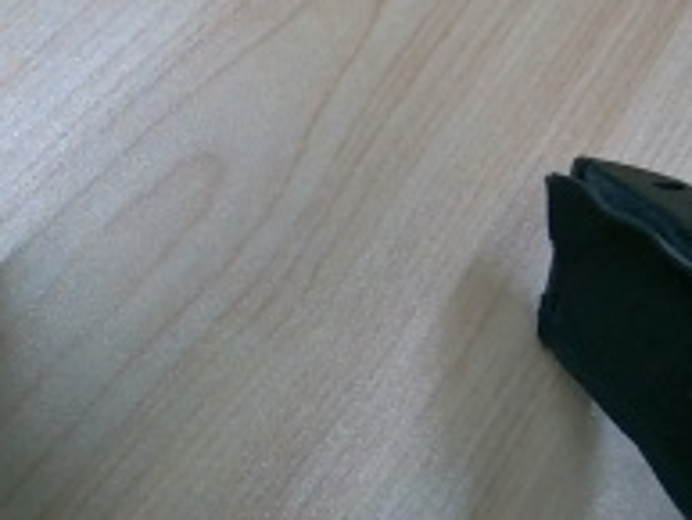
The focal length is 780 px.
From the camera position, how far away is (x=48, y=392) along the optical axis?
0.306 ft

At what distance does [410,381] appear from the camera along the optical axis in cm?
10.2

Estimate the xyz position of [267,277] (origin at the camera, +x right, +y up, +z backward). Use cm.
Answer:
(-1.1, -0.2, -10.4)

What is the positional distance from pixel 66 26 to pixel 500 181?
6.9 cm

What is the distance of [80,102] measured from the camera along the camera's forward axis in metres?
0.109

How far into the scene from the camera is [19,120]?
0.349 ft

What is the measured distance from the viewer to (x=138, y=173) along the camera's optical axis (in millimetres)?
107

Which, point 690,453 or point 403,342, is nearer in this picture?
point 690,453

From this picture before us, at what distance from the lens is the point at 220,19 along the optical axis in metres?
0.119

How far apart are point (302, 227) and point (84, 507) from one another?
0.150ft

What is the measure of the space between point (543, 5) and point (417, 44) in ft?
0.073

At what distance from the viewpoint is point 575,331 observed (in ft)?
0.321

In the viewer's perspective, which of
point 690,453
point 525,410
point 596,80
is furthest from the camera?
point 596,80

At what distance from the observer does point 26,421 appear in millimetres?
91

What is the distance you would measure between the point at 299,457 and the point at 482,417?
0.023m

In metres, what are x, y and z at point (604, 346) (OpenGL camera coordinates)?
(0.027, -0.009, -0.091)

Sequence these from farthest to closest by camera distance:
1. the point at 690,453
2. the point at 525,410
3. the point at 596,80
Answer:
the point at 596,80 → the point at 525,410 → the point at 690,453

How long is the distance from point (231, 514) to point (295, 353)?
0.84 inches

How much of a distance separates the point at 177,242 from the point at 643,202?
2.19 inches

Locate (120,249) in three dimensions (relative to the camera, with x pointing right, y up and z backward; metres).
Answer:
(-0.030, 0.001, -0.102)

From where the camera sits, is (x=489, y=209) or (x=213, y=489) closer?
(x=213, y=489)

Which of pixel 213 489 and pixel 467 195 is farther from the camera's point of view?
pixel 467 195

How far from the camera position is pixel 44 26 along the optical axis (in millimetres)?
113
